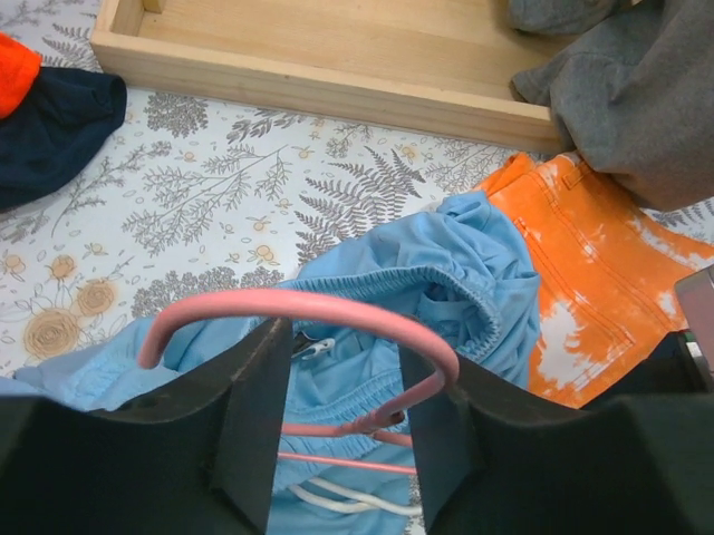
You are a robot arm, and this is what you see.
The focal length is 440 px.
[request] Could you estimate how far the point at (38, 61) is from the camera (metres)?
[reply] around 0.376 metres
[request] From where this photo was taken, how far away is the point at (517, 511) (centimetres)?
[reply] around 5.5 centimetres
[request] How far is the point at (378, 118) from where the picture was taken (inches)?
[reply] around 17.4 inches
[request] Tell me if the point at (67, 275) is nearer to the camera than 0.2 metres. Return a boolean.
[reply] false
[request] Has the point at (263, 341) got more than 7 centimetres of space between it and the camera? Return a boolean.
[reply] true
